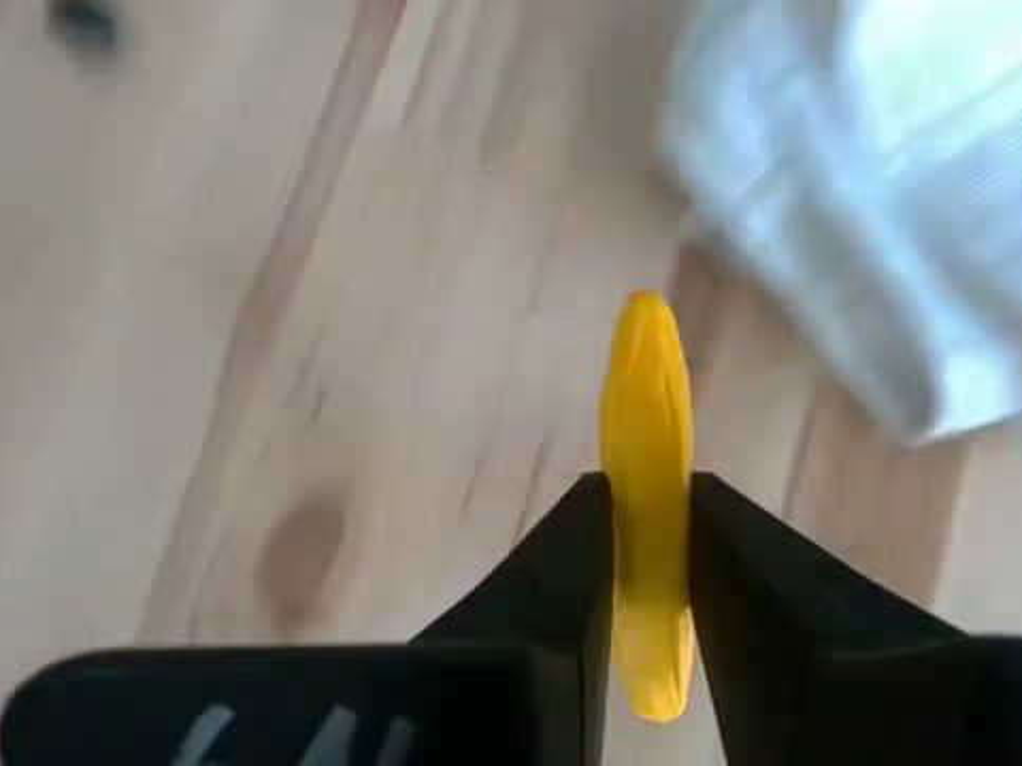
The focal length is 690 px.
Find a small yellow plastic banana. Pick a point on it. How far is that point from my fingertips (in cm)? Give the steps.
Where the fingertips would meet: at (658, 500), depth: about 10.9 cm
Small yellow plastic banana: at (646, 396), depth: about 9.8 cm
Ahead = object depth - fingertip depth = 9.8 - 10.9 = -1.1 cm
Right of the fingertips: about -0.3 cm
Down from the fingertips: about -1.7 cm
Total distance = sqrt(ahead^2 + right^2 + down^2) = sqrt((-1.1)^2 + (-0.3)^2 + (-1.7)^2) = 2.0 cm
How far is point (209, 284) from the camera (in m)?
0.17
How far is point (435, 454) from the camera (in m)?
0.17
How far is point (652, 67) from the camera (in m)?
0.18
